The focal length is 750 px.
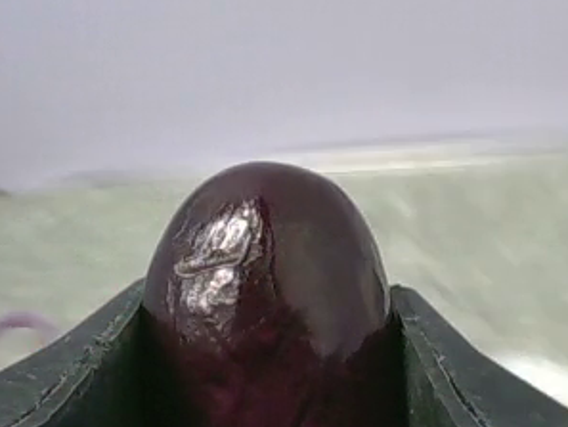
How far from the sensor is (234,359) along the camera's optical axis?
0.114 m

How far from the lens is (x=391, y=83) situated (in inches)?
27.53

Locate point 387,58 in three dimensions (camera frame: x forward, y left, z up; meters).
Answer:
(0.682, -0.094, 0.141)

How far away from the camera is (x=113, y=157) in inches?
33.74

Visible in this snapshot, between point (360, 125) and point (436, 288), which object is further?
point (360, 125)

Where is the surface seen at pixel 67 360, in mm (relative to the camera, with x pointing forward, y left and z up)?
(102, 29, -20)

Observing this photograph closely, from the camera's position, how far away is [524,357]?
515 millimetres

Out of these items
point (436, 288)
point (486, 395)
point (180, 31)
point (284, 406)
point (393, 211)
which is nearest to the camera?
point (486, 395)

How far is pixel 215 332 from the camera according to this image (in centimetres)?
11.5

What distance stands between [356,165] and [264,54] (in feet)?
0.449

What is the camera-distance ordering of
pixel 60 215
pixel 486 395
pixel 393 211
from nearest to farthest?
pixel 486 395 → pixel 393 211 → pixel 60 215

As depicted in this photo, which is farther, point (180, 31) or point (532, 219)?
point (180, 31)

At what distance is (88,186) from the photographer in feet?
2.755

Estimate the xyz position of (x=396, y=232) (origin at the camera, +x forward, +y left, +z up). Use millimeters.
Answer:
(642, -97, -16)

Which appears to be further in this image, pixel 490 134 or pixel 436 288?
pixel 490 134

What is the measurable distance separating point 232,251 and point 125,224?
0.666 metres

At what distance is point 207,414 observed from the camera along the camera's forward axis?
4.53 inches

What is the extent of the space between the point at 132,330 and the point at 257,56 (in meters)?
0.617

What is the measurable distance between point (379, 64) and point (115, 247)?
310 mm

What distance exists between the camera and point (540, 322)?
531 millimetres

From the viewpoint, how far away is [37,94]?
0.814 metres

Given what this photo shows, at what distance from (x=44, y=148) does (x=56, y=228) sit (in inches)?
4.82

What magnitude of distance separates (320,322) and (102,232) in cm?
68.1
